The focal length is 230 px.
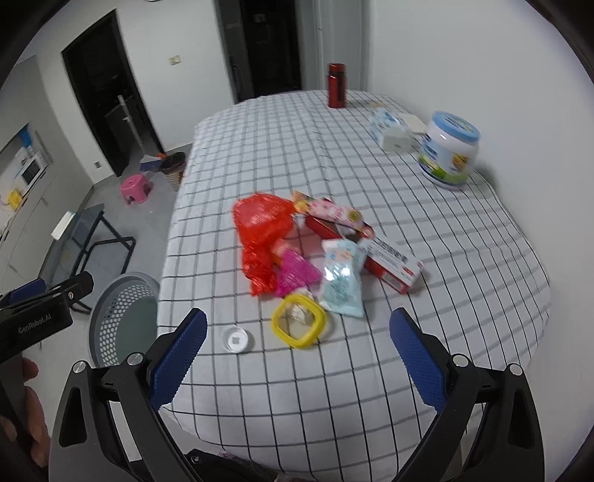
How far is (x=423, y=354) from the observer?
75 millimetres

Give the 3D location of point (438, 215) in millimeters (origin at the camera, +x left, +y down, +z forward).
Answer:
(-298, -80, 415)

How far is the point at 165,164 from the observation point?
163.1 centimetres

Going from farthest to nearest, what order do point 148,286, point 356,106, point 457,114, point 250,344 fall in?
point 356,106 → point 457,114 → point 148,286 → point 250,344

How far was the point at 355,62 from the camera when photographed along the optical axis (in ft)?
4.92

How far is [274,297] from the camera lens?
0.34 m

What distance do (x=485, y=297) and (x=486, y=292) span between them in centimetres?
1.3

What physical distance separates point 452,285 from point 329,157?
412 millimetres

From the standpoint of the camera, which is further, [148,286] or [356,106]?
[356,106]

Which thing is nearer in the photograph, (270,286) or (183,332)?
(183,332)

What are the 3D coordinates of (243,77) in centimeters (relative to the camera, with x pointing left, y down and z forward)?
(80.4, -256.8, 252.8)

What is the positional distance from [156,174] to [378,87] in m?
2.21

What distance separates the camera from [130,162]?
230.6cm

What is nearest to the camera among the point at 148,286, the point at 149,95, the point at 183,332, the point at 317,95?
the point at 183,332

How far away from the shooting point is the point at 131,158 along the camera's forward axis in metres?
2.39

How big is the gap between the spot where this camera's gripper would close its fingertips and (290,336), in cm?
19.9

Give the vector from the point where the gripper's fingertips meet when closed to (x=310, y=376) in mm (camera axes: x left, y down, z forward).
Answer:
(-16, 130, 146)

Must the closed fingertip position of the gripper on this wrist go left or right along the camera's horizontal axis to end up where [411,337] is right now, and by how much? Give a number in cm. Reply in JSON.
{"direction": "right", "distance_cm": 4.9}

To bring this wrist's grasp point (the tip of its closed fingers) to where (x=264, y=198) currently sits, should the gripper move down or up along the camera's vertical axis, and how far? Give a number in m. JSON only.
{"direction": "up", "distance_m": 0.116}

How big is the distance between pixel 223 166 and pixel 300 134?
0.824ft

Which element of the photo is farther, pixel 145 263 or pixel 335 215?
pixel 145 263

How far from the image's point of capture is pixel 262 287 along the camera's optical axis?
13.14 inches

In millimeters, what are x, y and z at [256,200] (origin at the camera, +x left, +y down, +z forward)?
(61, -77, 321)

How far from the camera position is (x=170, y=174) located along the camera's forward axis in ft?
5.16

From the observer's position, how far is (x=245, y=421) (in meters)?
0.24

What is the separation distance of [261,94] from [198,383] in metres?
3.86

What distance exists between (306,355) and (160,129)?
2.64 m
